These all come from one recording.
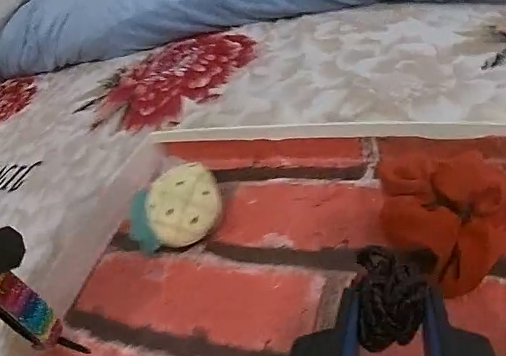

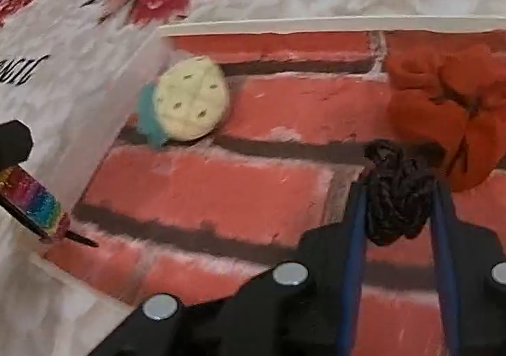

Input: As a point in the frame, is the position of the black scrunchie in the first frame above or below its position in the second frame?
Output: below
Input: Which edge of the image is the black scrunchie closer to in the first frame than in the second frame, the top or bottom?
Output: bottom
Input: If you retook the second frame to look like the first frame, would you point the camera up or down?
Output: up
